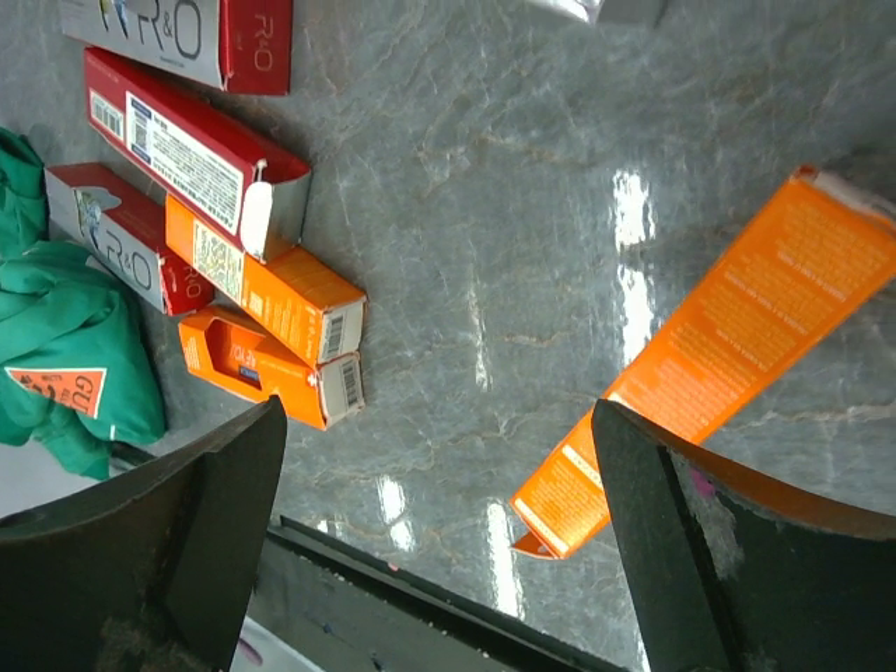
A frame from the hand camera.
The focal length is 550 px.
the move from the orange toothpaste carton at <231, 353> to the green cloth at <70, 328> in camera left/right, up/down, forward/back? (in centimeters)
left 17.2, then up 1.9, then forward 8.7

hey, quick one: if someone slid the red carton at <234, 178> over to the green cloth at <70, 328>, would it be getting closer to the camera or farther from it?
farther

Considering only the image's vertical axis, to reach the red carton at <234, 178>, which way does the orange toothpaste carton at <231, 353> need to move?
up

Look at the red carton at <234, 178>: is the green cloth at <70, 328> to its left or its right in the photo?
left

